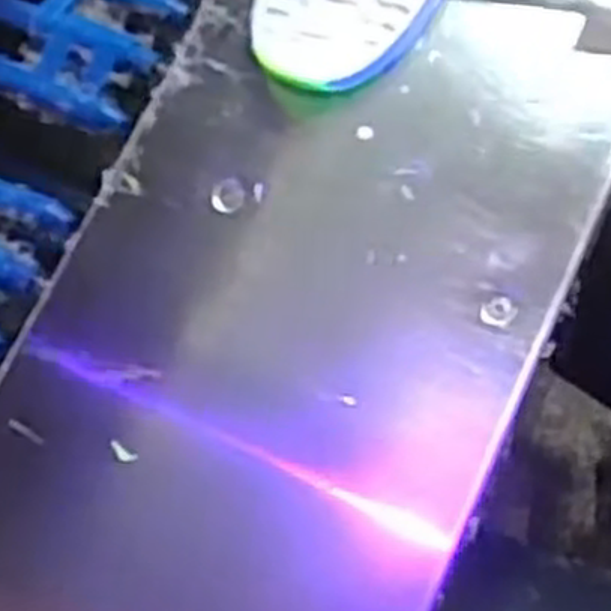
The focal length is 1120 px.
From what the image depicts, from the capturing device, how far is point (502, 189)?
0.563m

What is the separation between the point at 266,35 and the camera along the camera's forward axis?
0.597 metres

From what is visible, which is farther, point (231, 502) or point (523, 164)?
point (231, 502)

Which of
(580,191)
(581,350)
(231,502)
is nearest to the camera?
(580,191)

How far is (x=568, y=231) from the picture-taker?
551mm

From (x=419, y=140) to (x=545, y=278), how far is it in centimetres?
9.7

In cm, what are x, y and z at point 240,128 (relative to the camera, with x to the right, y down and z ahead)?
(-3.3, -9.2, 59.1)

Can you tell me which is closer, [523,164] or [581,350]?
[523,164]

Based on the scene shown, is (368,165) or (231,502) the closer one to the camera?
(368,165)

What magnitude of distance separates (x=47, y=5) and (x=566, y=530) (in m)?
0.761

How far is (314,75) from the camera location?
0.585 metres

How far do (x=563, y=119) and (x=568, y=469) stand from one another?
2.260 ft

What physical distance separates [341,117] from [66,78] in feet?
0.561

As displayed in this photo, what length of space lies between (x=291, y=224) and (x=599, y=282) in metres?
0.240

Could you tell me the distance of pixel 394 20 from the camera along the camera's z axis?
0.590 metres

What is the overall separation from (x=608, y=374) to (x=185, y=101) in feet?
1.089

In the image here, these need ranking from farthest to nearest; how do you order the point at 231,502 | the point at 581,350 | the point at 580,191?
1. the point at 231,502
2. the point at 581,350
3. the point at 580,191

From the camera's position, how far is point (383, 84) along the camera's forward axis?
586 millimetres

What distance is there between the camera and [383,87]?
1.921 ft

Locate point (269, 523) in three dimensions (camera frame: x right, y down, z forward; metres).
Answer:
(-0.025, 0.160, 0.832)

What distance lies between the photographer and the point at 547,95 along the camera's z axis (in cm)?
57.1

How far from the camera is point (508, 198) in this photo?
56.1 centimetres

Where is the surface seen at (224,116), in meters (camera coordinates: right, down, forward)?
(-0.041, -0.099, 0.596)
